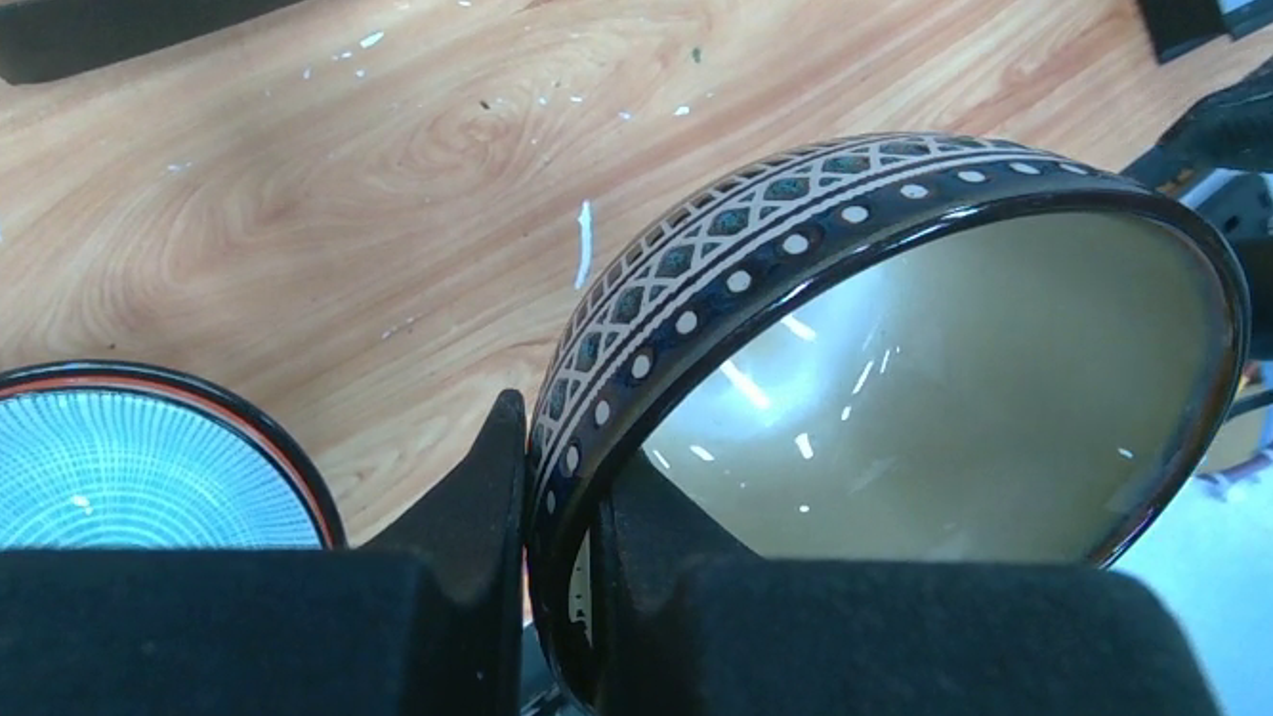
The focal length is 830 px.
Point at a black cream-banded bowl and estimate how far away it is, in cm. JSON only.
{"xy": [907, 344], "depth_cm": 15.0}
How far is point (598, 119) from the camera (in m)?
0.322
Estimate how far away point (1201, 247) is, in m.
0.108
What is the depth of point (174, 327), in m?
0.263
